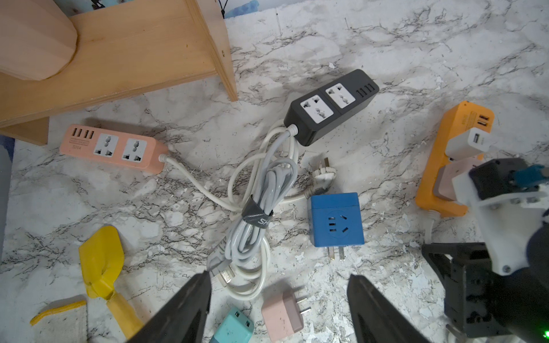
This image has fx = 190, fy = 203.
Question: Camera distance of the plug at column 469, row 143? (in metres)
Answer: 0.235 metres

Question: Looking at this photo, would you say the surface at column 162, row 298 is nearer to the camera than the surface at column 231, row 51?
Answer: yes

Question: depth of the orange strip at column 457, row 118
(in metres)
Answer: 0.279 metres

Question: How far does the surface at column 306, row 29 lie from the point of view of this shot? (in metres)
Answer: 0.366 metres

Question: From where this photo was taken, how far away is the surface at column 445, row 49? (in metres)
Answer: 0.339 metres

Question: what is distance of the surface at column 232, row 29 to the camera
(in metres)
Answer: 0.376 metres

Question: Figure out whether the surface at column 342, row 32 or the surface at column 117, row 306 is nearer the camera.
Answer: the surface at column 117, row 306

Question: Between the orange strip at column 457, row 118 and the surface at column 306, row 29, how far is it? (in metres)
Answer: 0.289 metres

